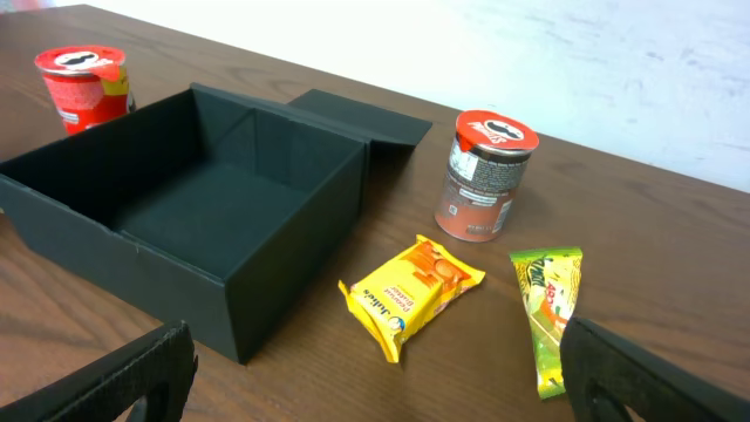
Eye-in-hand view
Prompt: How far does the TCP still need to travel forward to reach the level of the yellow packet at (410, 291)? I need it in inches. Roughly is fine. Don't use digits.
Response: Six inches.

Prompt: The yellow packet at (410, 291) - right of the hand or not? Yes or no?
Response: Yes.

